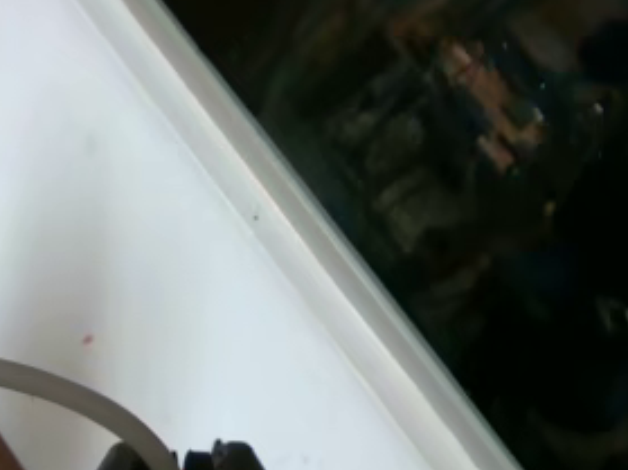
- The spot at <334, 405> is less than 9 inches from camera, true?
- No.
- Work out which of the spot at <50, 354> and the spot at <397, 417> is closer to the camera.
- The spot at <397, 417>.
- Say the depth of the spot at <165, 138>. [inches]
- 19.6 inches.
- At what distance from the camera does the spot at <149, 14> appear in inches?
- 19.9 inches.
